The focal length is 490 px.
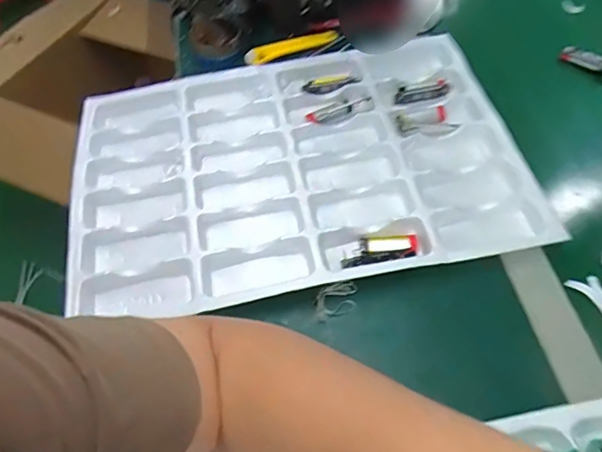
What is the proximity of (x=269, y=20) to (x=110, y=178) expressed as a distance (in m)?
0.297

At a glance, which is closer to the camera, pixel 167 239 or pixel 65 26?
pixel 167 239

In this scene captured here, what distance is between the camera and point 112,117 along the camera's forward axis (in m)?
0.600

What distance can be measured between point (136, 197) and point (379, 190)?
256 mm

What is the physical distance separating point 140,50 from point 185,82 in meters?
0.892

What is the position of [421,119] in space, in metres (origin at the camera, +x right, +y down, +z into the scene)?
(0.138, -0.122, 0.566)

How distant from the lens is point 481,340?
424mm

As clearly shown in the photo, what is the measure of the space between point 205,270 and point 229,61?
0.328 meters

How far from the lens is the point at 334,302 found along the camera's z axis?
17.55 inches

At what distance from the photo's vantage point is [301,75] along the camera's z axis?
613mm

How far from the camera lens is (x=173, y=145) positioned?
559mm

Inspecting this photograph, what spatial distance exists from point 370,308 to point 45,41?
1.313 metres

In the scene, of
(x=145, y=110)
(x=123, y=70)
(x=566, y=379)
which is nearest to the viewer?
(x=566, y=379)

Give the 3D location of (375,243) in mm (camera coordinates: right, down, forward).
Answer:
(72, 17, 477)

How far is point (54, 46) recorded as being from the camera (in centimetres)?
126.9

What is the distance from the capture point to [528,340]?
0.420 metres

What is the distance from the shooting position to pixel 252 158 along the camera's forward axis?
1.819ft

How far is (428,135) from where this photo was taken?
1.791 feet

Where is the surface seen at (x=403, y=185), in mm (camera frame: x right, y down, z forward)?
(106, -42, 511)

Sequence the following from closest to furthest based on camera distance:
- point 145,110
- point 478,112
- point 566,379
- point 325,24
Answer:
1. point 566,379
2. point 478,112
3. point 145,110
4. point 325,24

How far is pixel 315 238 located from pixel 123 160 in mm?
250

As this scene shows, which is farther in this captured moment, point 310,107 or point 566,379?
point 310,107

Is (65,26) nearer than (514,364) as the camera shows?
No
